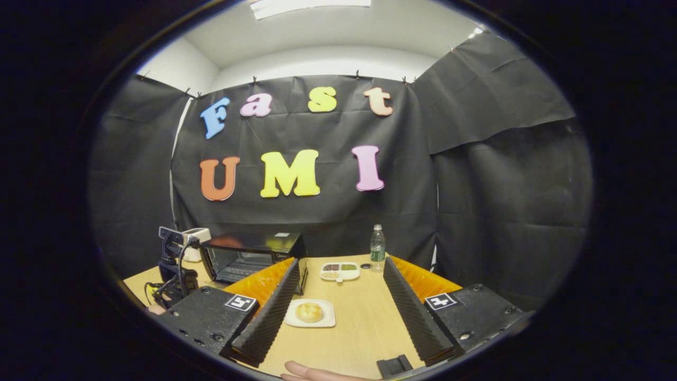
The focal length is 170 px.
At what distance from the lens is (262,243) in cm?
49.7

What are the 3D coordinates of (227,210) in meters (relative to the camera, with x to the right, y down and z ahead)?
(-0.699, 0.120, 0.876)

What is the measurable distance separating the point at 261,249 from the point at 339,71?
150.1 centimetres

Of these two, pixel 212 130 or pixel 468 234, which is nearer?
pixel 468 234

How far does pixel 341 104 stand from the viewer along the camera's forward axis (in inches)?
40.03

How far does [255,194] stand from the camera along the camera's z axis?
3.019 feet

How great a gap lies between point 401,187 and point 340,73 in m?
1.15

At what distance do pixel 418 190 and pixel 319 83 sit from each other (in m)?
1.12

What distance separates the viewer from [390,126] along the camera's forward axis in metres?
1.01

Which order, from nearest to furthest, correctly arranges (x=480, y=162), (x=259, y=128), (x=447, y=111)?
(x=480, y=162), (x=447, y=111), (x=259, y=128)

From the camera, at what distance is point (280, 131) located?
0.96 meters

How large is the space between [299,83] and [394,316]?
5.104 feet

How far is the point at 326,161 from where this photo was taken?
0.98m

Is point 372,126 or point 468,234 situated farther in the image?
point 372,126

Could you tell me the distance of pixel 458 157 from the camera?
2.461ft

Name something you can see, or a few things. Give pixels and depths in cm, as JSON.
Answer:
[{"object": "oven", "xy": [254, 252], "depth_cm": 42.6}, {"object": "bun", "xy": [309, 311], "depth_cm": 32.0}, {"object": "divided snack dish", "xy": [340, 271], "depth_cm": 63.1}]

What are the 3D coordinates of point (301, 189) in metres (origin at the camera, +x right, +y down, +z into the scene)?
(-0.220, -0.027, 0.960)

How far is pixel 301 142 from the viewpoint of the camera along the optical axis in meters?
0.98
